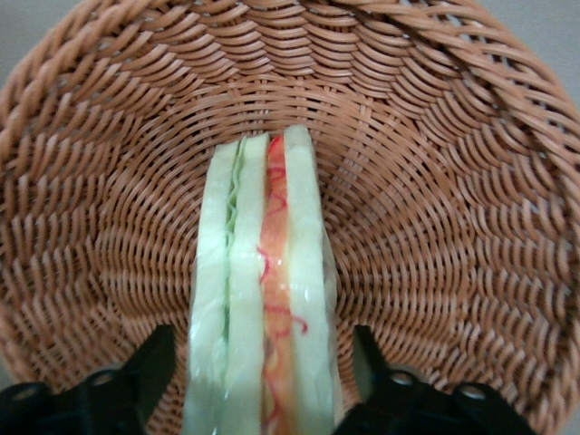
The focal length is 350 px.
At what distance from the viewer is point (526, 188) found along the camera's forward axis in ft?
0.49

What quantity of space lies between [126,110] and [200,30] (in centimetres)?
5.6

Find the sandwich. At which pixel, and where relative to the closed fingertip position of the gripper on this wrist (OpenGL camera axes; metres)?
[263, 299], offset (0.002, 0.025, 0.040)

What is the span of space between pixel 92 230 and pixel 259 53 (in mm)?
139

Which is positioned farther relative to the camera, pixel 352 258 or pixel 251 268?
pixel 352 258

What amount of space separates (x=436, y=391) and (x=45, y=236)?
0.20 m

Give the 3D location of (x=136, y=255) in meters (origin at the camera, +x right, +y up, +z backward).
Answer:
(-0.092, -0.019, -0.206)

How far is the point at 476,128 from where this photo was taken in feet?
0.49

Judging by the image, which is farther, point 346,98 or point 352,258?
point 352,258

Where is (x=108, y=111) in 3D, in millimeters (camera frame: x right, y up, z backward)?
(-88, 53, -167)

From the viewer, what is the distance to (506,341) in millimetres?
178

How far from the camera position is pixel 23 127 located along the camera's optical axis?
0.493 ft

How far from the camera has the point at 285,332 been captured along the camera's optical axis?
0.12 metres

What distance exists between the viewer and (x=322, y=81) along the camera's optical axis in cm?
16.7

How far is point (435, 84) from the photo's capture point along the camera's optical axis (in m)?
0.14

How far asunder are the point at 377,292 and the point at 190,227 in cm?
11.1

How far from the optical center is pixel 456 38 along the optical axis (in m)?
0.12
